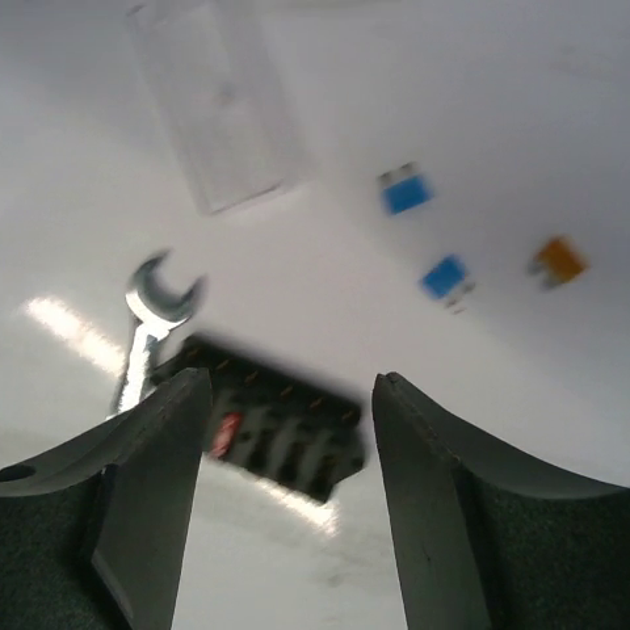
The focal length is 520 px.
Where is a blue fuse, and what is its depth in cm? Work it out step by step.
Location: (406, 189)
Edge pixels: (383, 196), (425, 179)
Size in the image = √((425 − 383)² + (196 − 179)²) = 45 px
Real size ≈ 2.0 cm
Distance from the camera = focal length × real size ÷ size in the image = 520 × 2.0 ÷ 45 = 23.1 cm
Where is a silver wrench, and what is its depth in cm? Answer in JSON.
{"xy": [158, 309], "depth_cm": 25.6}
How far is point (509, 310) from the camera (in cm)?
23.6
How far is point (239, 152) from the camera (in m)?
0.241
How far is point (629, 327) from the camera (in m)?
0.229
